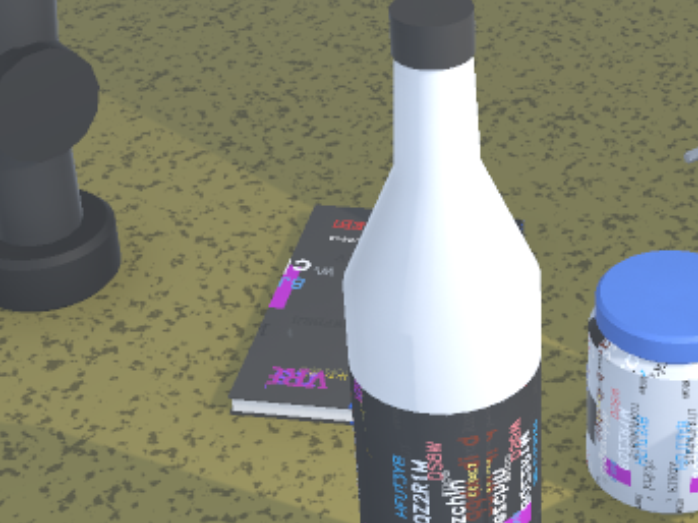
**Please report the distance between the lens and the surface at (x=548, y=80). [metres]**
1.181

**Which one is closer up, the bottle at pixel (x=444, y=375) or the jar at pixel (x=670, y=381)?**
bottle

**Who's farther from the camera here, the surface at (x=432, y=489) or the surface at (x=625, y=245)?**
surface at (x=625, y=245)

**Estimate the distance between the camera and the surface at (x=528, y=361). [metres]**
0.665

**What's the z-distance of the surface at (x=517, y=401) from the camera (metres)?**
0.669

**What's the camera's distance to the surface at (x=499, y=471) (metres)?**
0.681

**camera to the surface at (x=464, y=493) distance pls
[metres]**
0.681

**Give me the direct distance from the surface at (x=528, y=361) to the jar at pixel (x=670, y=381). [metres]**
0.129

